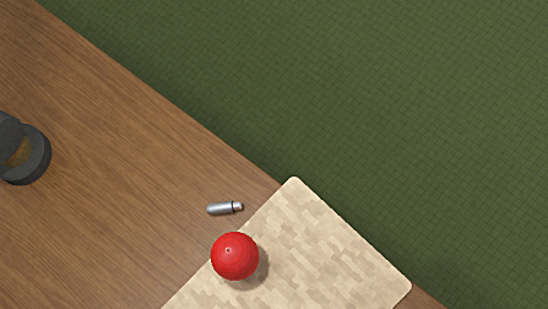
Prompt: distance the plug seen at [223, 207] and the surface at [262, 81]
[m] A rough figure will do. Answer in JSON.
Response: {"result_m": 0.9}

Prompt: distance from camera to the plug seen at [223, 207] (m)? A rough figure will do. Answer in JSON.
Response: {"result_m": 1.5}

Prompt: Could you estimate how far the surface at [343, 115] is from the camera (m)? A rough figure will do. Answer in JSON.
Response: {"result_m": 2.2}

